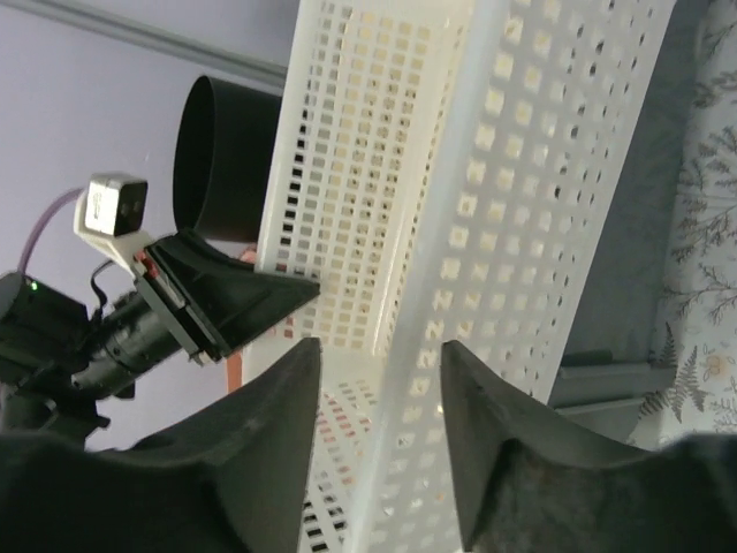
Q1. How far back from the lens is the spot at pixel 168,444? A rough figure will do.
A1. 3 inches.

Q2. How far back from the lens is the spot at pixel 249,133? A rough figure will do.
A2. 24 inches.

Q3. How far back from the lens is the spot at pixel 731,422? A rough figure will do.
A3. 14 inches.

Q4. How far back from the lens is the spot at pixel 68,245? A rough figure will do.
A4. 32 inches.

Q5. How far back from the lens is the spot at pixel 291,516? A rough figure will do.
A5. 4 inches.

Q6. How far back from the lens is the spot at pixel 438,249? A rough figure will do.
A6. 7 inches.

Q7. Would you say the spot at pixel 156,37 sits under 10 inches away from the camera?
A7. No.

